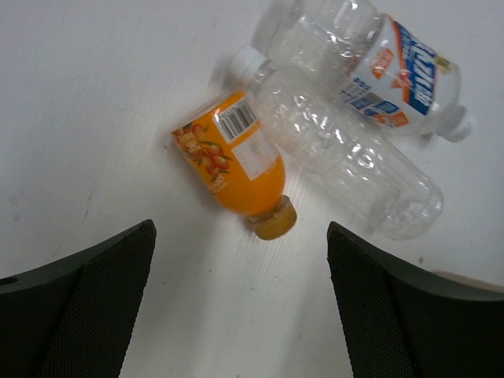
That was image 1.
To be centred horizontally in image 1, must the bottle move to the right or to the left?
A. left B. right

A

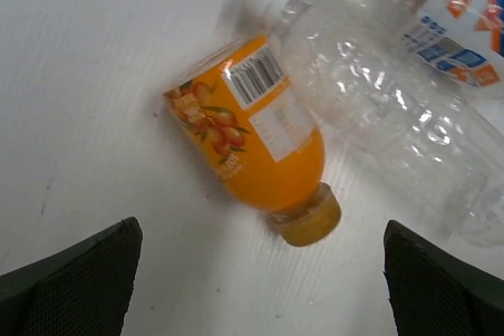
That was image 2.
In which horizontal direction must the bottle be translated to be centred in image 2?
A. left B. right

A

